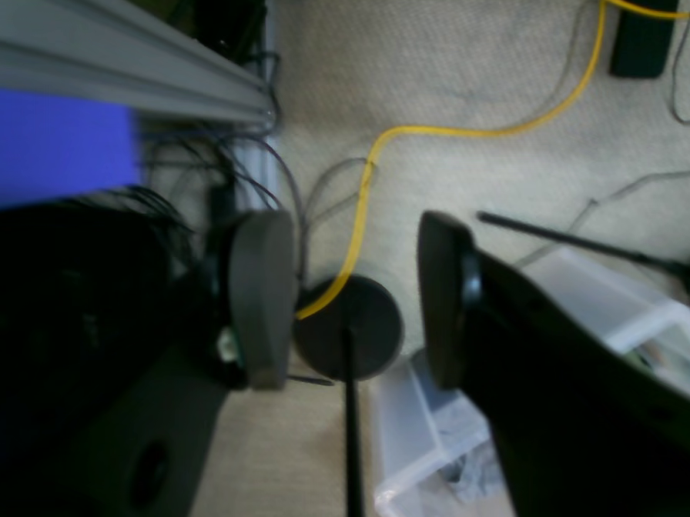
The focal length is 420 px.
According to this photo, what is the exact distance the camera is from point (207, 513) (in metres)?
1.004

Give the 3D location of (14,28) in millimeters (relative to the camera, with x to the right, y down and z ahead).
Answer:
(-134, -93, 172)

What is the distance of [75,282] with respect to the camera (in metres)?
0.539

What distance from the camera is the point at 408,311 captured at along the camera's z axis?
84.4 centimetres

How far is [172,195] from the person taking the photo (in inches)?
30.87

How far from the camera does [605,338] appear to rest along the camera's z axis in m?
0.532

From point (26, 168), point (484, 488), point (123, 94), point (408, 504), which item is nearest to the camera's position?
point (26, 168)

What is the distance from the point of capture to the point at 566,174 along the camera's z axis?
0.765 m

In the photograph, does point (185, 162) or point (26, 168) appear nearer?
point (26, 168)

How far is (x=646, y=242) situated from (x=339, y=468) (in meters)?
0.805

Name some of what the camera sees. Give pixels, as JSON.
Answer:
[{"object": "yellow cable", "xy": [476, 133]}]

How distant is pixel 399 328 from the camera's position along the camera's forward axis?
2.752ft

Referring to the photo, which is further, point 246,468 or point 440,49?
point 246,468

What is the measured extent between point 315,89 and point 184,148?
256 millimetres

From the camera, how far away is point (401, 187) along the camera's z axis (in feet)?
2.534

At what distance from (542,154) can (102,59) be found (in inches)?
28.31

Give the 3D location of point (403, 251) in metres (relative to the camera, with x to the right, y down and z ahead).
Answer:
(0.113, -0.012, 0.808)

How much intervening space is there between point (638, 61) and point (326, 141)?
54.2 cm
